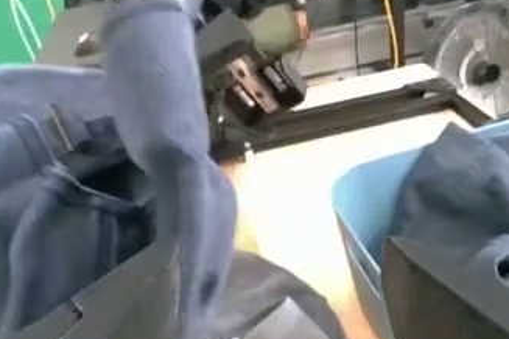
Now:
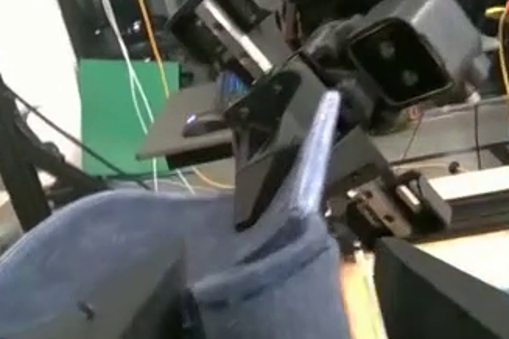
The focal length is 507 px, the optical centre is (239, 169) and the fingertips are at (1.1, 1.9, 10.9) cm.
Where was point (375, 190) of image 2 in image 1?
[247, 70]
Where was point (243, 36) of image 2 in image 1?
out of view
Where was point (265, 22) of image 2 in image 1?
out of view
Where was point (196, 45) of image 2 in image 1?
out of view
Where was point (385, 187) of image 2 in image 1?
[255, 67]
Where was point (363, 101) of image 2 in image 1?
out of view
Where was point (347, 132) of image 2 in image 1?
[220, 13]
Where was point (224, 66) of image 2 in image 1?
out of view
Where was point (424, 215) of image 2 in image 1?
[287, 92]
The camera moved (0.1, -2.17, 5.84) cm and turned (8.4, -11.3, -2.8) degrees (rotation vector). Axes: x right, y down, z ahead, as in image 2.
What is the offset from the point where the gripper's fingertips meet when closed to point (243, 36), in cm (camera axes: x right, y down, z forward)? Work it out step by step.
Same point in image 1: out of view, so can't triangulate
Depth by eye ≈ 26.0 cm
Right of the camera = (x - centre x) × depth / focal length = (243 - 239) × 26.0 / 507 = 0.2 cm
Down from the camera = (y - centre y) × depth / focal length = (36 - 169) × 26.0 / 507 = -6.8 cm
From the fingertips = (right, down, depth) - fingertips = (0.2, -6.8, 26.0) - (1.1, 1.9, 10.9) = (-0.9, -8.7, 15.1) cm
If I closed now, would that point be between the fingertips? no
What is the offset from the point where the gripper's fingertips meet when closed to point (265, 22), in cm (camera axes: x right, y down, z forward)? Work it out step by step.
Same point in image 1: out of view, so can't triangulate
Depth by eye ≈ 27.1 cm
Right of the camera = (x - centre x) × depth / focal length = (265 - 239) × 27.1 / 507 = 1.4 cm
Down from the camera = (y - centre y) × depth / focal length = (22 - 169) × 27.1 / 507 = -7.9 cm
From the fingertips = (right, down, depth) - fingertips = (1.4, -7.9, 27.1) - (1.1, 1.9, 10.9) = (0.3, -9.8, 16.2) cm
If I closed now, would that point be between the fingertips? no
